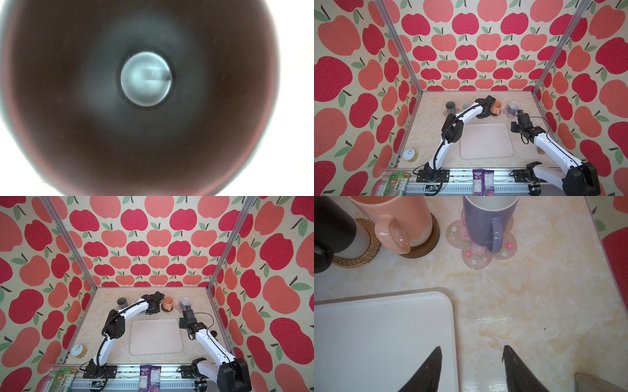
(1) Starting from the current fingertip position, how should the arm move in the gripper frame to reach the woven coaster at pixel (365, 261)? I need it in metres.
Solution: To get to the woven coaster at pixel (365, 261): 0.218 m left, 0.038 m up and 0.159 m forward.
